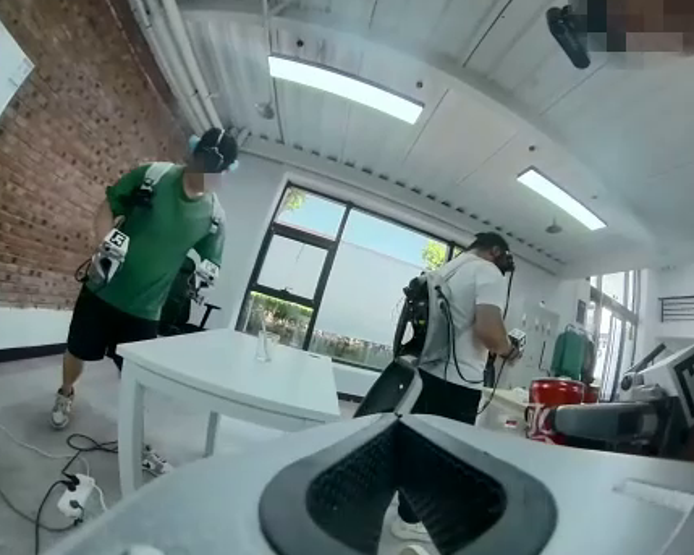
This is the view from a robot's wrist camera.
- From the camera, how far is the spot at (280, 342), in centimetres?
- 311.5 cm
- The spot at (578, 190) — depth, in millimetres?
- 1773 mm
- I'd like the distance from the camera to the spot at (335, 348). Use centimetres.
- 315.2 cm
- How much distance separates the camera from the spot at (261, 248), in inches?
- 123.3 in
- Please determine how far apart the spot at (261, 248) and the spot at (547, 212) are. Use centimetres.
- 364.8 cm
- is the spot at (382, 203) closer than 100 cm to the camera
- no
